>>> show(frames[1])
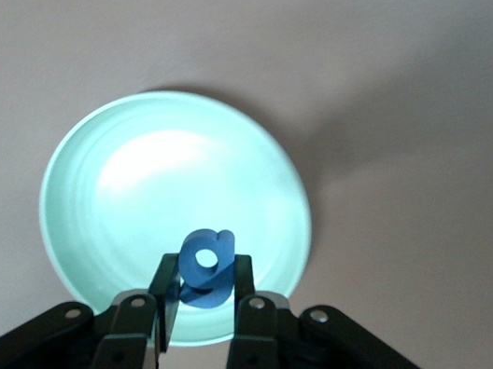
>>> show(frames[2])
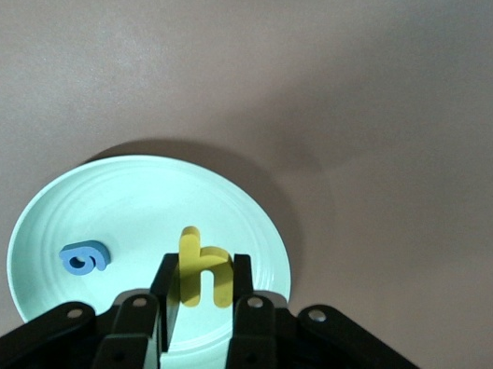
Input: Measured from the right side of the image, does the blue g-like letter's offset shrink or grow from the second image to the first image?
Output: shrink
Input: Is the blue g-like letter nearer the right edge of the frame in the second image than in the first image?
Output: no
